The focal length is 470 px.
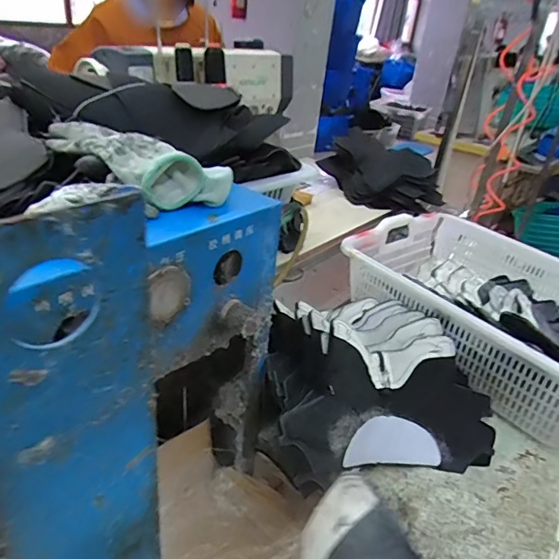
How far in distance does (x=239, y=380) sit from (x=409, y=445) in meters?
0.272

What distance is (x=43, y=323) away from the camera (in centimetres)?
34.1

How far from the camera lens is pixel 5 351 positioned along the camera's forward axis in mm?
115

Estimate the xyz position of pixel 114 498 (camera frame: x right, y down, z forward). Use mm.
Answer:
(-60, 79, 170)

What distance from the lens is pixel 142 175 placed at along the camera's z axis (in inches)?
17.88

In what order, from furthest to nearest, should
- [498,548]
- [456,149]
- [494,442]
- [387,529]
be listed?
1. [456,149]
2. [494,442]
3. [498,548]
4. [387,529]

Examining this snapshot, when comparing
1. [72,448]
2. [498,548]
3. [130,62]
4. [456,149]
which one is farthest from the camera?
[456,149]

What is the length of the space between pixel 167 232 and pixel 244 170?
0.765 feet

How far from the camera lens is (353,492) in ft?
1.122

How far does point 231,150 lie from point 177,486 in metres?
0.467

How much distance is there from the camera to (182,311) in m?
0.447

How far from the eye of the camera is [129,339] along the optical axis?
0.475 ft

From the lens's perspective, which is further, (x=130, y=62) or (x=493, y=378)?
(x=130, y=62)

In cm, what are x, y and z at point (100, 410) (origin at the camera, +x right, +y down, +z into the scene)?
(-5.7, 4.1, 14.8)

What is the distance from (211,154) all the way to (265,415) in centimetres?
36.8

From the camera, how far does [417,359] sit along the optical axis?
2.275 feet

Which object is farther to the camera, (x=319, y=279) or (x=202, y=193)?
(x=319, y=279)

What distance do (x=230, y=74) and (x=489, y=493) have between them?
104.2cm

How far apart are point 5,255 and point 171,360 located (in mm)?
372

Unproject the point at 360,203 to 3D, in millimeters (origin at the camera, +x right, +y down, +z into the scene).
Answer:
(267, -251, 1545)

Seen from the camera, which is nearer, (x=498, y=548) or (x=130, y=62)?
(x=498, y=548)

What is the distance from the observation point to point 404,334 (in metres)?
0.708

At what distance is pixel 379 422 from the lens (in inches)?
26.12
